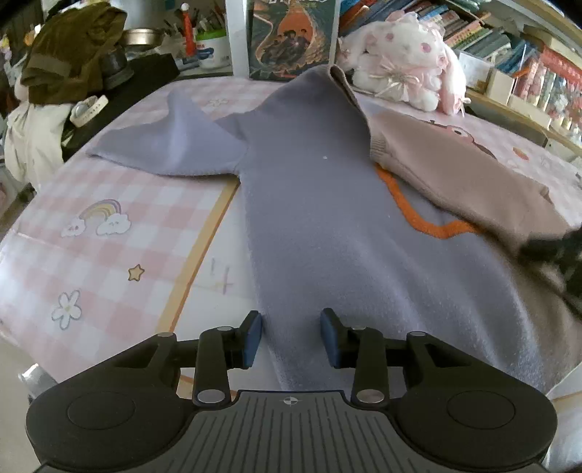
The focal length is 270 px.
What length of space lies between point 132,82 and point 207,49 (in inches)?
7.73

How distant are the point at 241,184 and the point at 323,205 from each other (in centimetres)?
8.2

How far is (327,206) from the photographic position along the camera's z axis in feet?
0.687

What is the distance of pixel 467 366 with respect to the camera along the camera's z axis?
0.066m

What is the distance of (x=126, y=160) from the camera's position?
0.970ft

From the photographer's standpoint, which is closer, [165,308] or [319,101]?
[165,308]

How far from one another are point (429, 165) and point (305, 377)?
0.748 ft

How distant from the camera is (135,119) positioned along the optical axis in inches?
14.96

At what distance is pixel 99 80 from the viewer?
37.0cm

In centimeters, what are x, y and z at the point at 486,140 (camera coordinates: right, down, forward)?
(32.8, -18.7, 34.5)

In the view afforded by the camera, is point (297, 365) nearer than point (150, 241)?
Yes

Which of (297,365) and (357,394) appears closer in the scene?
(357,394)

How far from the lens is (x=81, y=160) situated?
0.314m

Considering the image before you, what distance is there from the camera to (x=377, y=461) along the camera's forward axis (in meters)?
0.039

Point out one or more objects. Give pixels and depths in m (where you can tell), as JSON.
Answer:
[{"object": "lavender sweater", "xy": [321, 203], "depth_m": 0.211}, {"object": "orange outline motif", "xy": [407, 211], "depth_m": 0.218}, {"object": "book", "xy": [291, 36], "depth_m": 0.377}, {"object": "table cover", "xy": [109, 225], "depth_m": 0.225}, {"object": "brown garment", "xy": [69, 54]}]

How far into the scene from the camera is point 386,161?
244mm

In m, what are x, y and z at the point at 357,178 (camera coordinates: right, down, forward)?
(0.061, -0.068, 0.244)

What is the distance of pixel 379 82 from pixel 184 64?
504 millimetres
